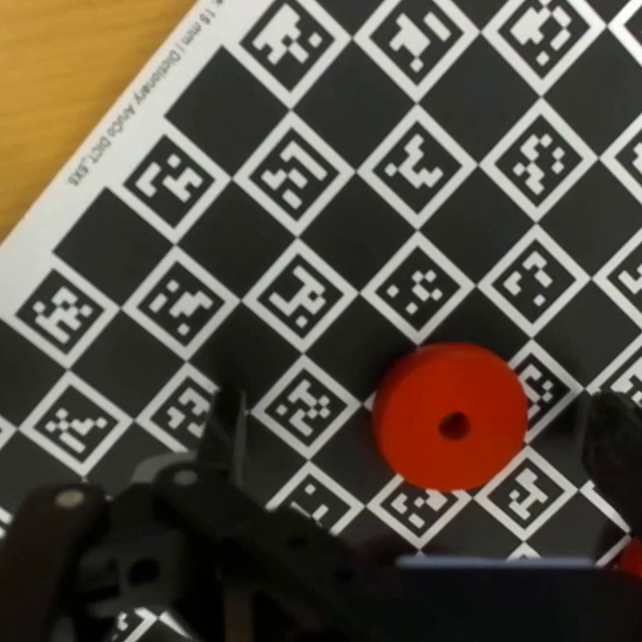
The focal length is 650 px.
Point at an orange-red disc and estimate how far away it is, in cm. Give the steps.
Location: (448, 413)
Opposite edges: (373, 417), (527, 417)
Size in the image = 527 - 373 = 154 px
Actual size: about 3.7 cm
Depth = focal length * actual size / size in the image = 650 * 3.7 / 154 = 15.6 cm
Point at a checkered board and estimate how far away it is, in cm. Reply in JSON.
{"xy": [539, 179], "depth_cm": 15.2}
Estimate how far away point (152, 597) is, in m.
0.115
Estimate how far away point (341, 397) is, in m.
0.162
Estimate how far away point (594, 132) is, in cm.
15.0
